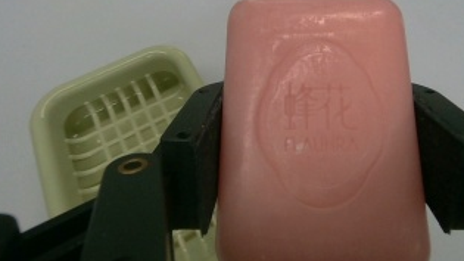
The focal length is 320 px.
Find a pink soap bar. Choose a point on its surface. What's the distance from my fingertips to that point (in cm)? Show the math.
Where the fingertips would meet: pixel (305, 108), depth ≈ 11.4 cm
Pink soap bar: pixel (320, 193), depth ≈ 6.9 cm
Forward = object depth − fingertip depth = 6.9 − 11.4 = -4.5 cm
Right of the fingertips ≈ -0.1 cm
Down from the fingertips ≈ 1.5 cm
Straight-line distance = √(forward² + right² + down²) = √((-4.5)² + (-0.1)² + 1.5²) = 4.7 cm
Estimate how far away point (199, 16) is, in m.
0.230
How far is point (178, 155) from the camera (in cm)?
6.6
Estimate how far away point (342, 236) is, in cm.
6.7
